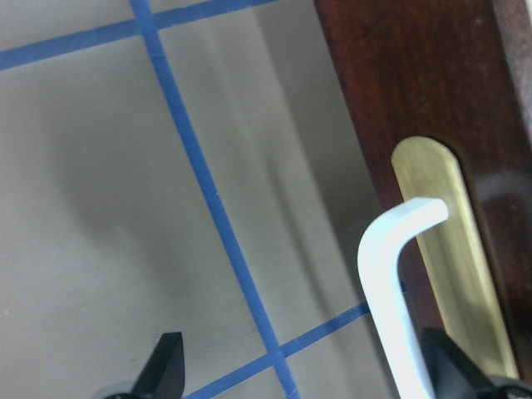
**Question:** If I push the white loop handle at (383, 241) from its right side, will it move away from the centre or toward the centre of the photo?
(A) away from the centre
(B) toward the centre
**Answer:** B

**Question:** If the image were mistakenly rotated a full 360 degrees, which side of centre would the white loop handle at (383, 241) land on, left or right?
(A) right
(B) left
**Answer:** A

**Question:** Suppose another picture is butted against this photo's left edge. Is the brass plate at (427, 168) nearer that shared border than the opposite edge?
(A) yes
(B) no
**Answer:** B

